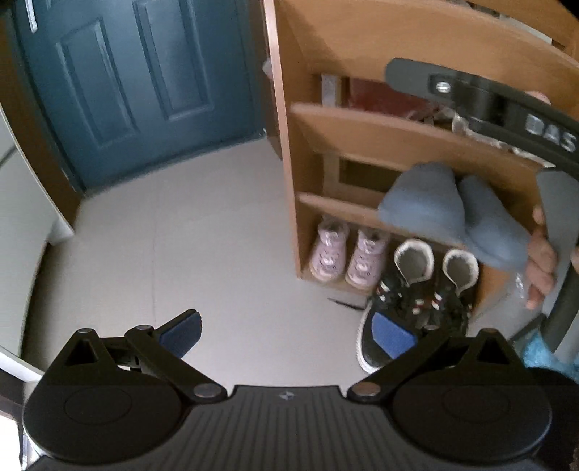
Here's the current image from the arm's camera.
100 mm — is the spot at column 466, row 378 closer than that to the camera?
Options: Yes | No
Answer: Yes
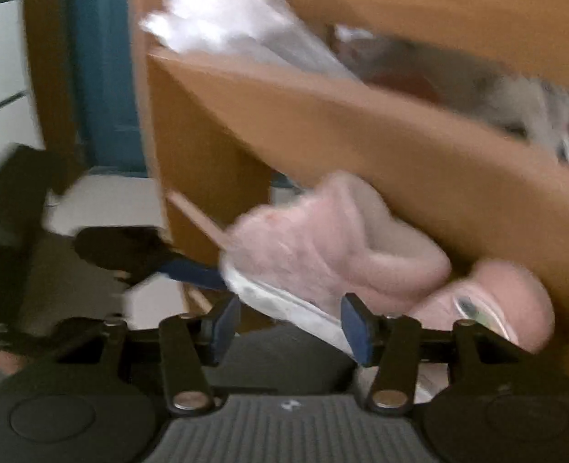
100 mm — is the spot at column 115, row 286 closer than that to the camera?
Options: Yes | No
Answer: No
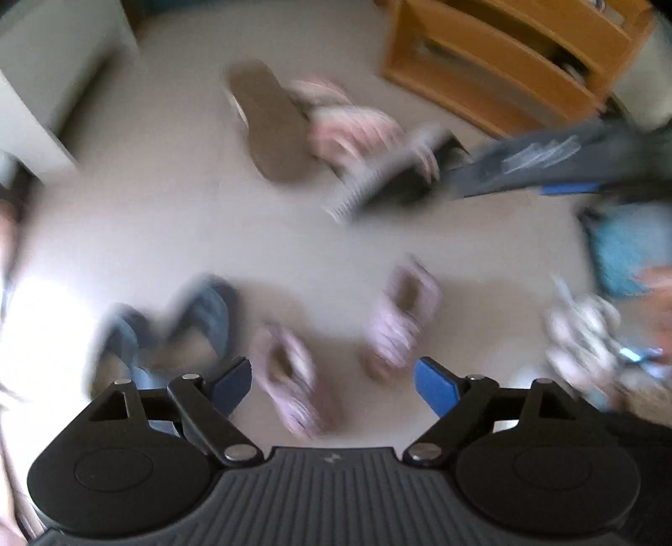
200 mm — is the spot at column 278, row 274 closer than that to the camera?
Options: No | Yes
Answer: No
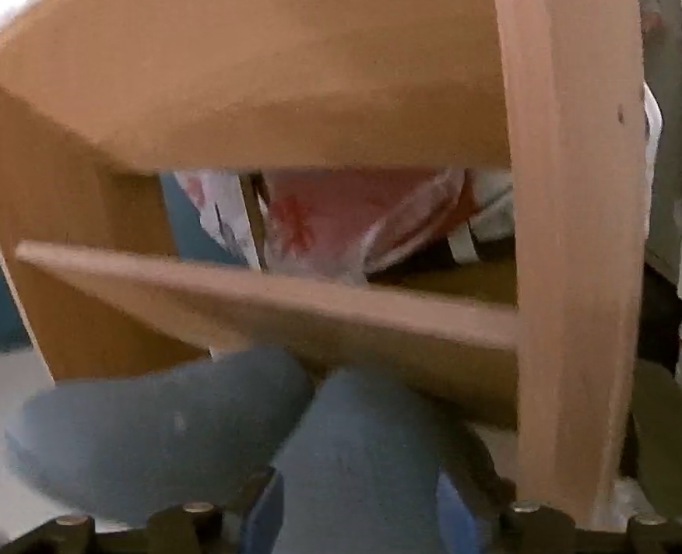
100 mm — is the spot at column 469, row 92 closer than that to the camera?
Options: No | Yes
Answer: No
